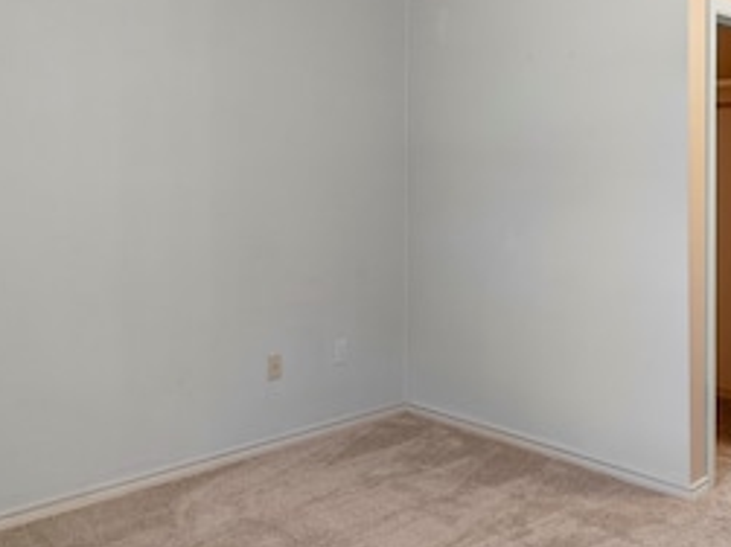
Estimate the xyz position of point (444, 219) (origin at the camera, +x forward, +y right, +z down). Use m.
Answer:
(4.41, 0.43, -0.30)

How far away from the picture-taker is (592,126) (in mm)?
3622

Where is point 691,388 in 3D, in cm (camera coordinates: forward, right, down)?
(341, 133, 46)

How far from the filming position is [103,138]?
3.47 metres

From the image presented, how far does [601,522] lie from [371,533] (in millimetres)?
862

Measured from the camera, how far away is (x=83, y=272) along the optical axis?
11.4 ft

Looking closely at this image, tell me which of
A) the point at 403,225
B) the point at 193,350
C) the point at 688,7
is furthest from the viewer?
the point at 403,225

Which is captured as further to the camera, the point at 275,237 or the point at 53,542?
the point at 275,237

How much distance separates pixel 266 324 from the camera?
408 centimetres

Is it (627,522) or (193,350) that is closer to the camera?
(627,522)

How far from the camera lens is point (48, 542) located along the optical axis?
10.8 feet

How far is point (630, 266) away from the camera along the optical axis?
355 centimetres

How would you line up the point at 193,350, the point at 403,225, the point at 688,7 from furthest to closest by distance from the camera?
the point at 403,225
the point at 193,350
the point at 688,7

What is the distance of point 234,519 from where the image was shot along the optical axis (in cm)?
341

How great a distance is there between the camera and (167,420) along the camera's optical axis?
12.4ft

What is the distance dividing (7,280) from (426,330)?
210cm

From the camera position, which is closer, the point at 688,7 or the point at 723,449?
the point at 688,7

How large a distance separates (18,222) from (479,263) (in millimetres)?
2090

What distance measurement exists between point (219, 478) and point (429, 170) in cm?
181

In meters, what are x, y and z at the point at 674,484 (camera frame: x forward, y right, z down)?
(3.47, 1.27, 0.84)

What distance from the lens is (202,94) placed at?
3728 mm

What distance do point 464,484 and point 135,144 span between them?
1970mm

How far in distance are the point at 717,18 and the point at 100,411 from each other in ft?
9.90
